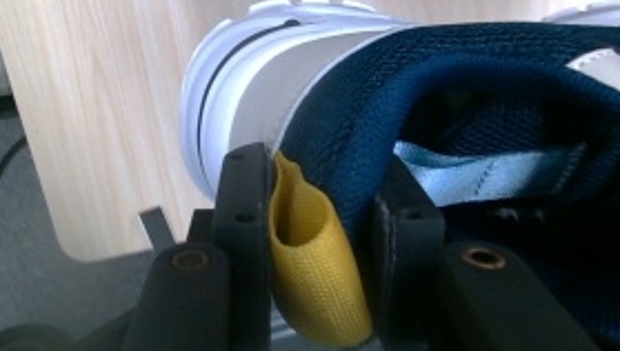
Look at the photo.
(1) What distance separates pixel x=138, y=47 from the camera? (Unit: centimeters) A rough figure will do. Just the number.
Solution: 38
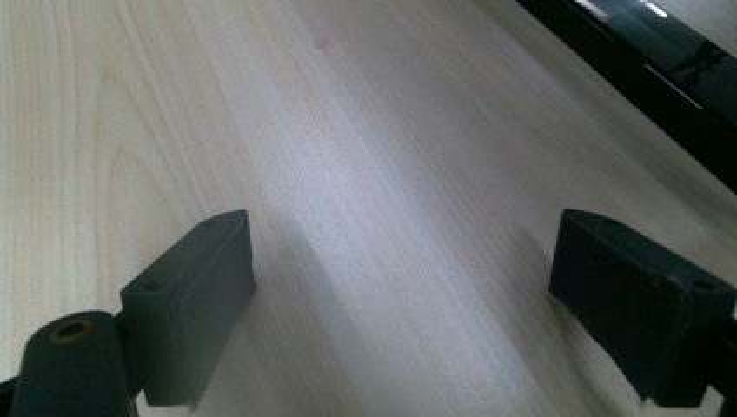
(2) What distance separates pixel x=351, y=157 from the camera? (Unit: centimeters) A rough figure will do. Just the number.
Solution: 12
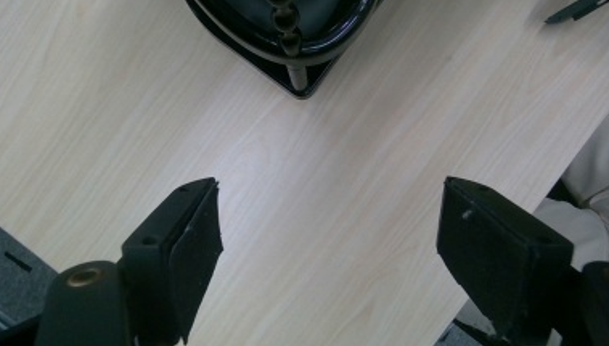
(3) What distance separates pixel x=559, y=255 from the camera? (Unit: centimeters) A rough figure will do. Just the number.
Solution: 7
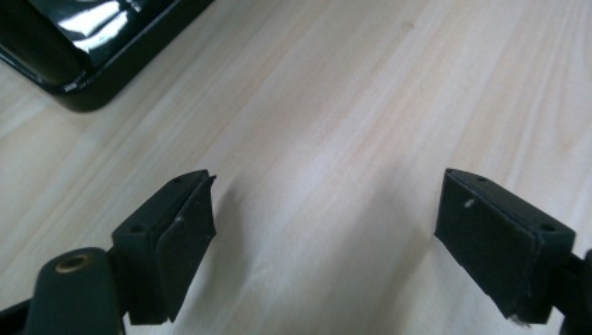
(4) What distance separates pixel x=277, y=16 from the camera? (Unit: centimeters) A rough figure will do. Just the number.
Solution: 14
